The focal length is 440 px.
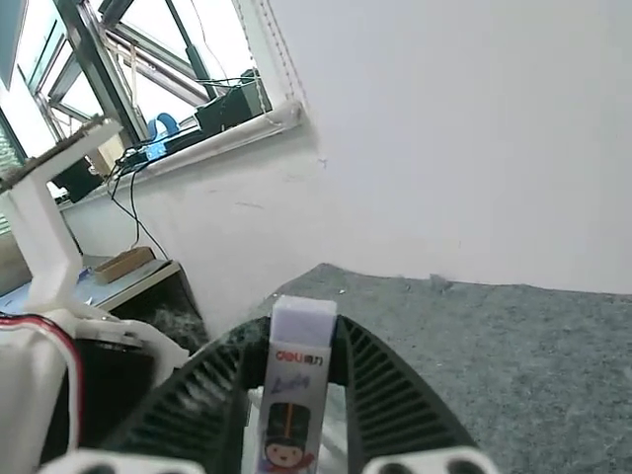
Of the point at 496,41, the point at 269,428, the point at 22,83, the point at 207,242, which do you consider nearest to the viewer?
the point at 269,428

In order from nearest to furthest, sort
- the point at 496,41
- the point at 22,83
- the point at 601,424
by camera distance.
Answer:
the point at 601,424 → the point at 496,41 → the point at 22,83

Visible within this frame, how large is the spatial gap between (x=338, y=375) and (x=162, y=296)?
4.343 feet

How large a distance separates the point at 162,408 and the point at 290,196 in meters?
0.698

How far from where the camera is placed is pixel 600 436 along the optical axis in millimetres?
317

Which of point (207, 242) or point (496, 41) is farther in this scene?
point (207, 242)

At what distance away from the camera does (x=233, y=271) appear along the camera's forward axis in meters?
1.083

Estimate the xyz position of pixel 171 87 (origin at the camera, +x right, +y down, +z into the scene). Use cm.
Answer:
(-44.3, -43.2, 128.5)

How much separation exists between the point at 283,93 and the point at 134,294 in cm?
79.9

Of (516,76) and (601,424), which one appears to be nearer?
(601,424)

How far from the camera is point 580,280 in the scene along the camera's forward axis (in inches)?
18.71

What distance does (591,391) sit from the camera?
1.171 feet

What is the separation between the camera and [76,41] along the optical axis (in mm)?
1429

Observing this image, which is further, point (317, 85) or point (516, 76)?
point (317, 85)

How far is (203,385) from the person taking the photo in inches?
3.76

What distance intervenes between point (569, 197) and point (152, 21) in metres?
1.169

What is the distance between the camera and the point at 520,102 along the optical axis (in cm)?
43.7

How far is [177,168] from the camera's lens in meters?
1.037

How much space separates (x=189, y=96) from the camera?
1.246m

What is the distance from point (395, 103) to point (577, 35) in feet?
0.673

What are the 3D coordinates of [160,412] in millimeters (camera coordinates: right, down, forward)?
(-32, 34, 86)

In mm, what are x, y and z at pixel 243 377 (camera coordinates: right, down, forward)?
(-19, 33, 104)

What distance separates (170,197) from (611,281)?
0.991 m
